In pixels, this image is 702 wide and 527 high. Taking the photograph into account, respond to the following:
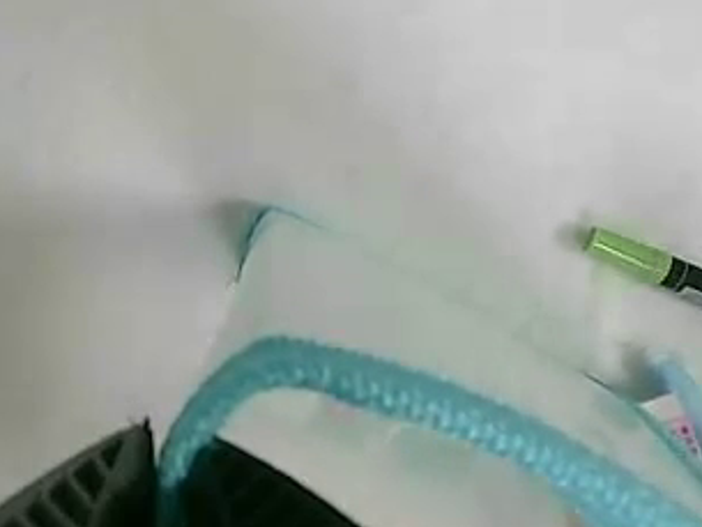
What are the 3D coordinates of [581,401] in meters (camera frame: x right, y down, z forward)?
(0.064, 0.039, 0.307)

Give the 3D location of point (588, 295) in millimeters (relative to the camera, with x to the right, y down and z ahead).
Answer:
(70, 9, 322)

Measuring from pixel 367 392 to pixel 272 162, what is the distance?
0.611 ft

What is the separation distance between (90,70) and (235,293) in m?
0.081

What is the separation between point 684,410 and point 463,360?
71 millimetres

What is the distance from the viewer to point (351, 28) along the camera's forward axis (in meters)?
0.321

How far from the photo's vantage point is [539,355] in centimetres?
31.5

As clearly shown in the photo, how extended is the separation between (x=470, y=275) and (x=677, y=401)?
0.229 ft

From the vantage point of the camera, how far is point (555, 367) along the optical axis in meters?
0.314

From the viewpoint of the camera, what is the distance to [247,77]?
31.3cm

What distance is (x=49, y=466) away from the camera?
28.7 centimetres

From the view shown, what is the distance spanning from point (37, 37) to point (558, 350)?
0.595 feet

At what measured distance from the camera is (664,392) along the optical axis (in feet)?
1.056

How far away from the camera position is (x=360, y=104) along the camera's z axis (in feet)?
1.043

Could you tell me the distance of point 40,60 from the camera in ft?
0.992

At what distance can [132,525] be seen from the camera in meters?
0.121

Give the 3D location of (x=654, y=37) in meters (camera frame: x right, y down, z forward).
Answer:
(0.095, -0.072, 0.344)

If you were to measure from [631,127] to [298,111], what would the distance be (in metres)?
0.103
